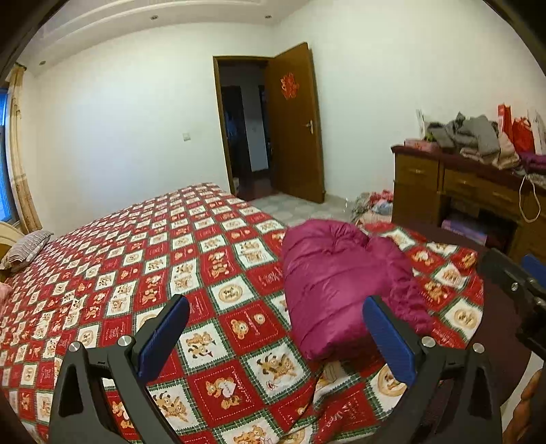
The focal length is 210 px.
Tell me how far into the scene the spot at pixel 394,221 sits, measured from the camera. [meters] About 1.20 metres.
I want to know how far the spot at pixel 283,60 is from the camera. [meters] About 2.00 metres.
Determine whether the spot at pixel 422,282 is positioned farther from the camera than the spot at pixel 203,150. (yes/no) No.
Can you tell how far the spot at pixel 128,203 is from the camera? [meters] About 2.00 metres.
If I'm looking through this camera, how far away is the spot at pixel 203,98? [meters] About 2.06 metres.
